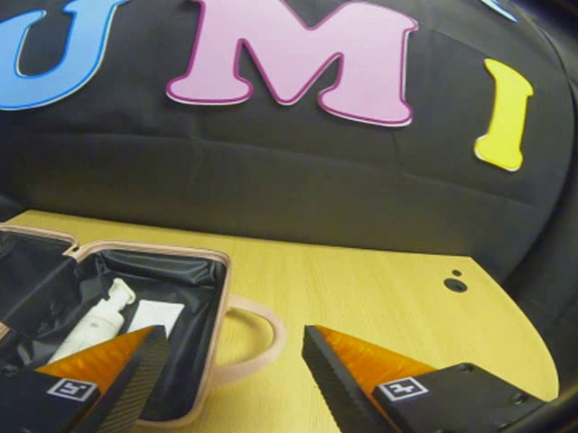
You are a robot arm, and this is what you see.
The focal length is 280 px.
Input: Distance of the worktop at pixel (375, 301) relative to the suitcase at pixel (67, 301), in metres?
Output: Roughly 0.468 metres.
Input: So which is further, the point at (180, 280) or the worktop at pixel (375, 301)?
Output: The worktop at pixel (375, 301), it's more distant.
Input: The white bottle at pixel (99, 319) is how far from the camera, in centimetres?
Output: Looks like 21.8 centimetres.
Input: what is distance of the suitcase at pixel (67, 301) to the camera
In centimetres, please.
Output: Depth: 24.9 centimetres.
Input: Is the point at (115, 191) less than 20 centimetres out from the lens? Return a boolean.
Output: False
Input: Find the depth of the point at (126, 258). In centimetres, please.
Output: 34.6 centimetres or so.
